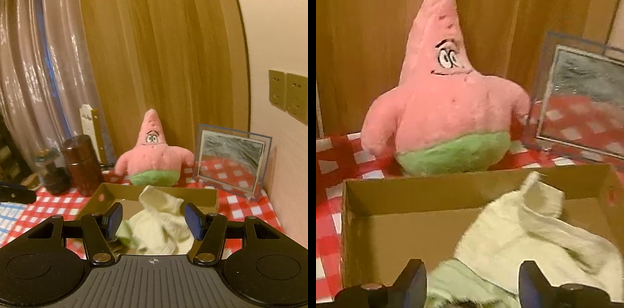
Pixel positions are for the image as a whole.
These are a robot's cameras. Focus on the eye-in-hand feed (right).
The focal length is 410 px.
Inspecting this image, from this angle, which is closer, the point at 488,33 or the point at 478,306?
the point at 478,306

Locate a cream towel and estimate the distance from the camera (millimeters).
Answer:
(540, 234), 402 millimeters

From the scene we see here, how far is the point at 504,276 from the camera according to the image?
40.9 cm

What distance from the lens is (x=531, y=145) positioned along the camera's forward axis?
2.001ft

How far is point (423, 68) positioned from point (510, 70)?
0.21 m

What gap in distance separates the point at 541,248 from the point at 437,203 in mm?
146

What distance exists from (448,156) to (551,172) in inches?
5.10

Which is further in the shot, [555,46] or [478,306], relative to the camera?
[555,46]

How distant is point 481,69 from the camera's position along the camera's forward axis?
63.6 cm

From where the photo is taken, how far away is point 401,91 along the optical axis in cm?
48.7

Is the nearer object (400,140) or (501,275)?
(501,275)

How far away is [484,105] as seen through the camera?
0.49 metres

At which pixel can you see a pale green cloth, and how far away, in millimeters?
(459, 283), 384 millimeters

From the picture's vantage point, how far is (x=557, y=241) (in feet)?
1.30

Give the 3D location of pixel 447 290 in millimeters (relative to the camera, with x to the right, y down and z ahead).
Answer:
(-22, 128, 367)

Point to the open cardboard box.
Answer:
[355,228]

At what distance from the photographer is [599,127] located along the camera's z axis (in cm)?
58.1

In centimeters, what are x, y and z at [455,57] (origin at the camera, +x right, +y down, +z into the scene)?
(-1.8, -12.6, 52.1)

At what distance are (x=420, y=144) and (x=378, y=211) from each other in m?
0.10

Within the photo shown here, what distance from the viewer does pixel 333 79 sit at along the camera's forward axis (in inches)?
21.46

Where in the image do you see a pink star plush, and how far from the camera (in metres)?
[446, 109], 0.474 metres
